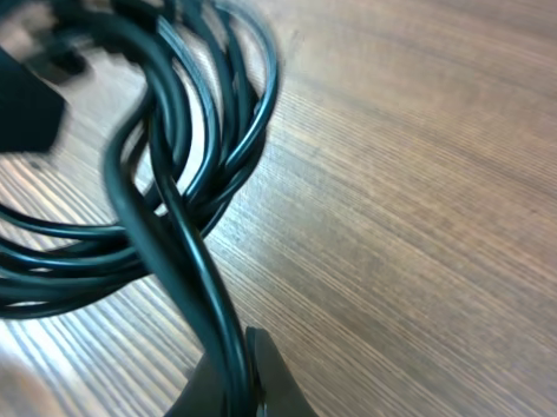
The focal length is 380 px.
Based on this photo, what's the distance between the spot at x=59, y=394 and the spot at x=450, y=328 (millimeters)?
257 mm
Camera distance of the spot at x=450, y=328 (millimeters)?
225 mm
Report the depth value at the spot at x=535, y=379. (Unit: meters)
0.212 m
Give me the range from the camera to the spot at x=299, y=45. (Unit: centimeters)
30.3 cm
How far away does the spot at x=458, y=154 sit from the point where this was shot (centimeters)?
25.5 cm
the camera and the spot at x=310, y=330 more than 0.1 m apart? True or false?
true
